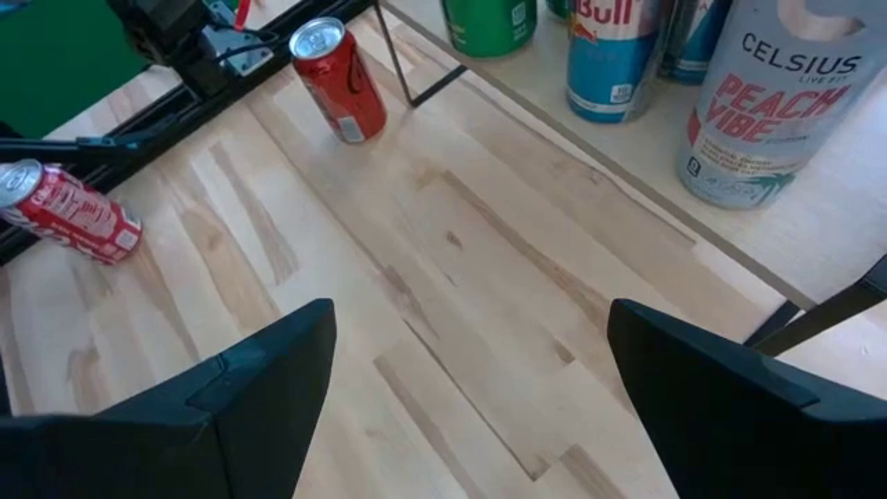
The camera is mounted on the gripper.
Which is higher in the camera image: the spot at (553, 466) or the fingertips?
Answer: The fingertips.
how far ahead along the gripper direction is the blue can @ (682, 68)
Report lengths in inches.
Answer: 7.7 inches.
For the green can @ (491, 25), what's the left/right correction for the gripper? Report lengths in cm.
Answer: 2.0 centimetres to the right.
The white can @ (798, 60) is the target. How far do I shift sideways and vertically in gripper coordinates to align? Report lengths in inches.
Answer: 4.4 inches to the right, 2.4 inches up.
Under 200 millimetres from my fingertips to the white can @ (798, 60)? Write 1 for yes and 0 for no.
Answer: 1
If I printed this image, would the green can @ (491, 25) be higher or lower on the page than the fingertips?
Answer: Higher.
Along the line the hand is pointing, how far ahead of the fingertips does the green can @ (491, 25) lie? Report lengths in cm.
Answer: 22.7 centimetres.
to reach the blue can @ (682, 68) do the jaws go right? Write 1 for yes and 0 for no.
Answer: 1
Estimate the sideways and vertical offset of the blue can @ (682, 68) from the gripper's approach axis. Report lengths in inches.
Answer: 5.3 inches to the right, 2.4 inches up.
